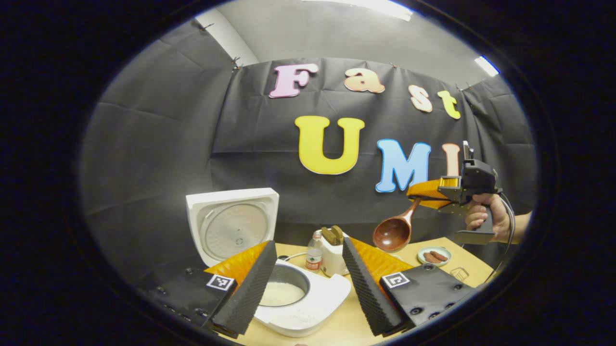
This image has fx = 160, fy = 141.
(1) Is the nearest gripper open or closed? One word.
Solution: Open
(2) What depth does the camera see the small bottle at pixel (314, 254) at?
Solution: About 54.9 cm.
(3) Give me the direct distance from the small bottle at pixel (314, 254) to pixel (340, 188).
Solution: About 39.3 cm.
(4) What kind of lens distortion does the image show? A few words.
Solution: Fisheye, with dark rounded edges
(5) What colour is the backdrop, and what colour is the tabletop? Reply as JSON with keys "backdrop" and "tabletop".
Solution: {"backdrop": "black", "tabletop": "light tan"}
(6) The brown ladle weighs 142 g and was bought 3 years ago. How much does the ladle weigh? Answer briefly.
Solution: 142 g
